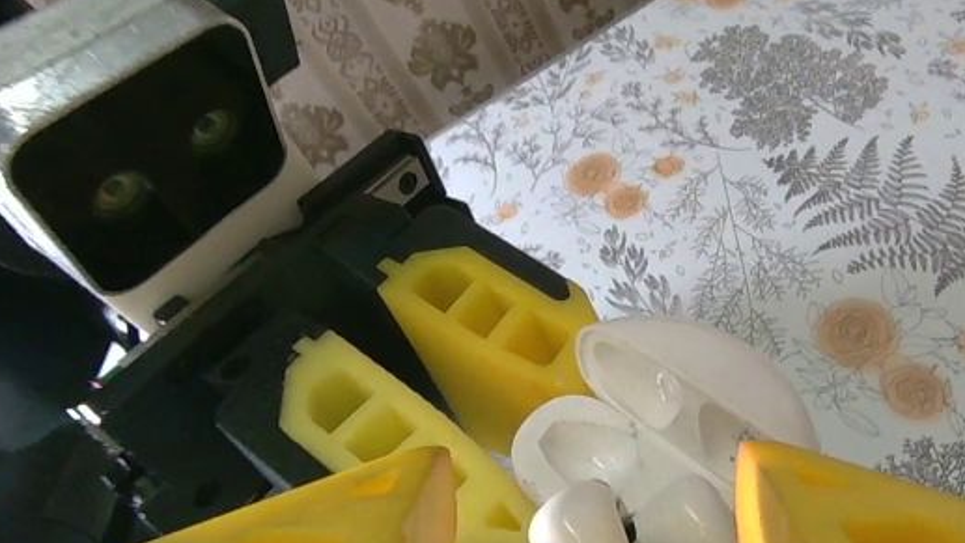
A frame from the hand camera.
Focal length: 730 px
In image terms, the vertical direction the case at (682, 390) must move to reach the small white earbud at (577, 530) is down.
The case at (682, 390) is, relative to the gripper in this image, on the right.
